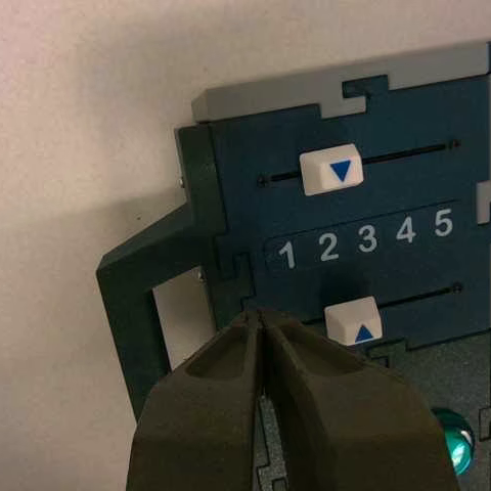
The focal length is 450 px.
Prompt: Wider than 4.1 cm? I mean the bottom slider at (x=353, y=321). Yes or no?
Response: no

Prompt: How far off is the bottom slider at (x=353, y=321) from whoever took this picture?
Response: approximately 15.6 cm

